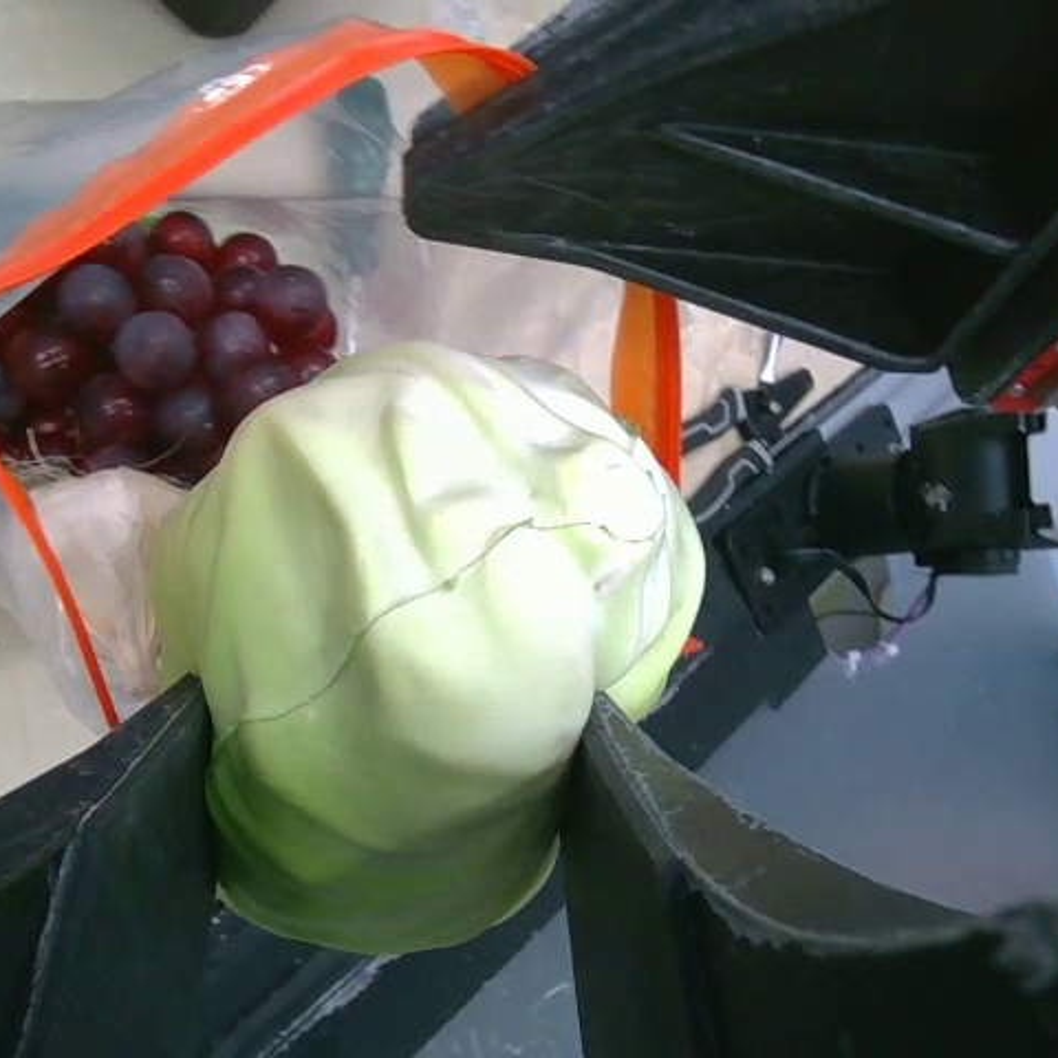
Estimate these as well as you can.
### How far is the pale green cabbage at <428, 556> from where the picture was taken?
Depth: 11.5 cm.

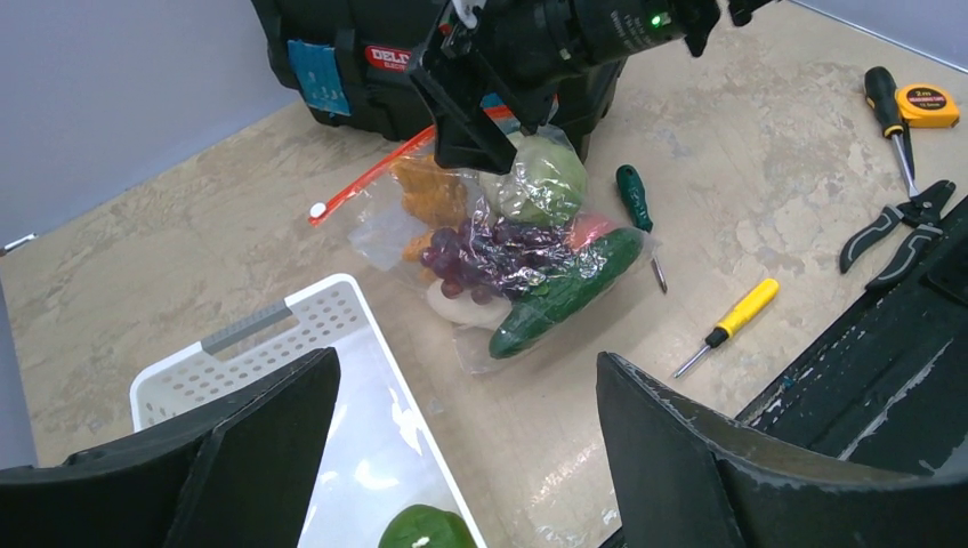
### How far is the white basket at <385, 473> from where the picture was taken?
Depth: 43.7 cm.

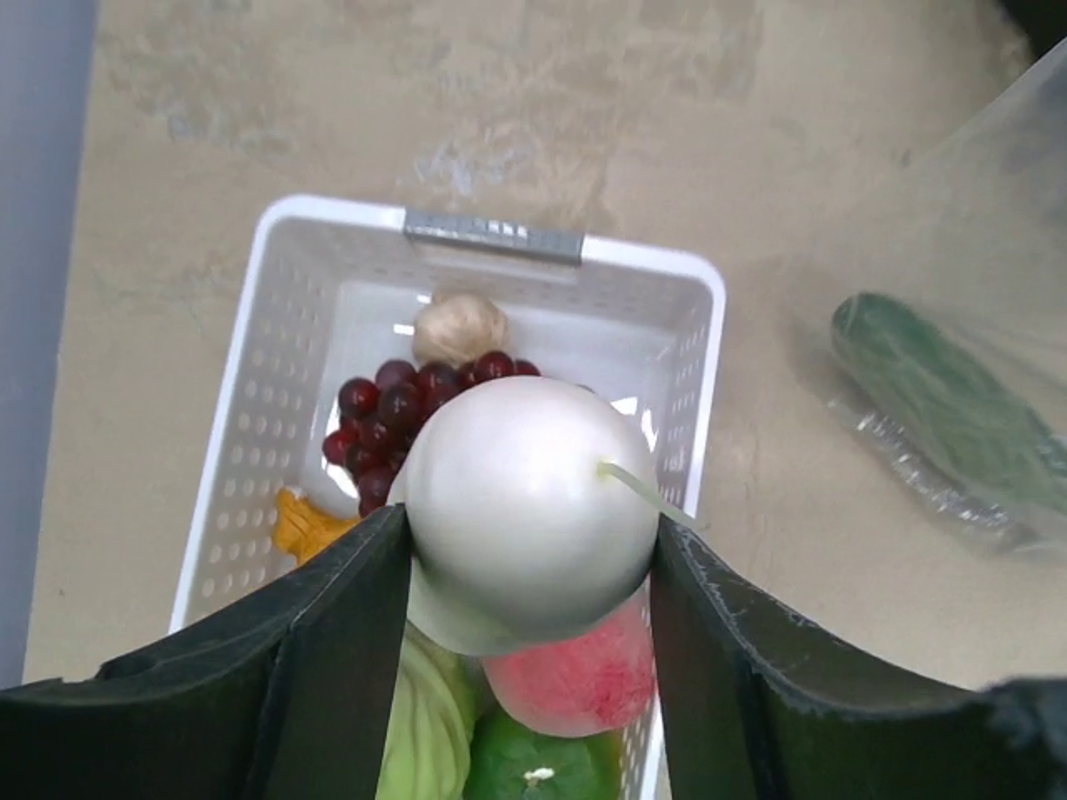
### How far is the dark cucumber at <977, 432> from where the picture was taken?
Depth: 37.1 cm.

